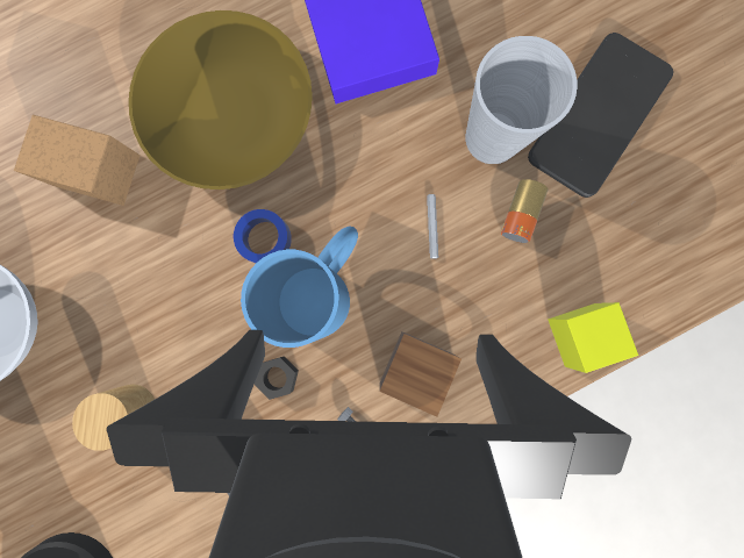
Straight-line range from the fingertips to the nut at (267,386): 10.5 in.
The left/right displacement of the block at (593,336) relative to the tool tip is 6.9 in right.
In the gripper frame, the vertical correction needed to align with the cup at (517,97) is 2.5 in up.
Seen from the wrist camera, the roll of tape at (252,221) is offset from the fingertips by 4.2 in left.
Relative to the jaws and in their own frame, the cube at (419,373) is 1.4 in right, 5.2 in down and 6.4 in forward.
